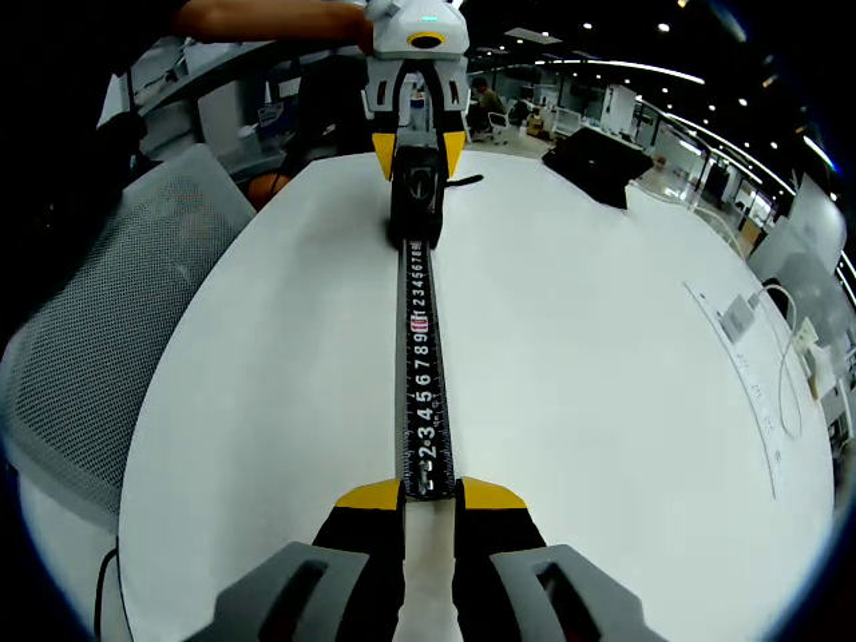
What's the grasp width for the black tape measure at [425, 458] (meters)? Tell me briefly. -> The black tape measure at [425, 458]: about 0.023 m.
